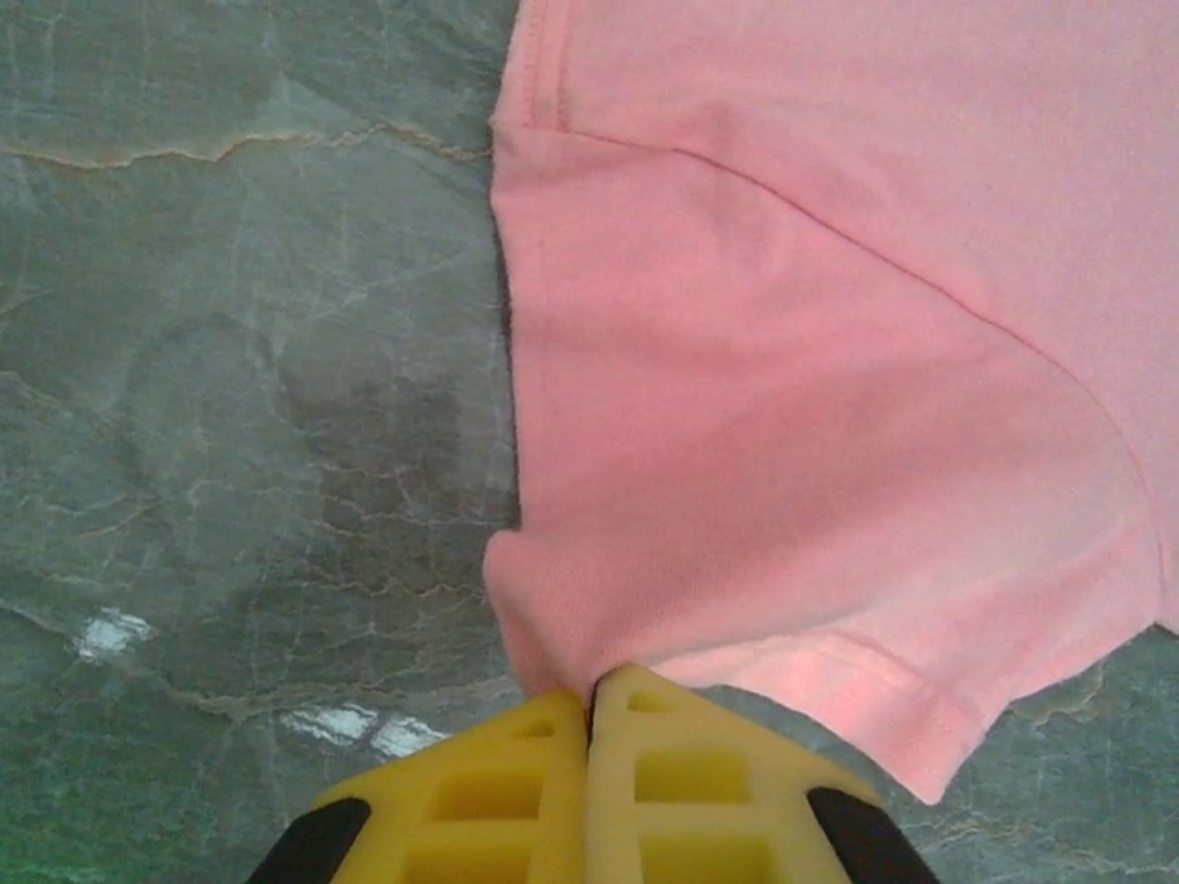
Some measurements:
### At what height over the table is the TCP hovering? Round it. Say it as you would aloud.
Six centimetres

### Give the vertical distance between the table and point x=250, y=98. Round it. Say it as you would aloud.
Zero centimetres

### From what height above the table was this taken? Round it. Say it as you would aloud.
Fifteen centimetres

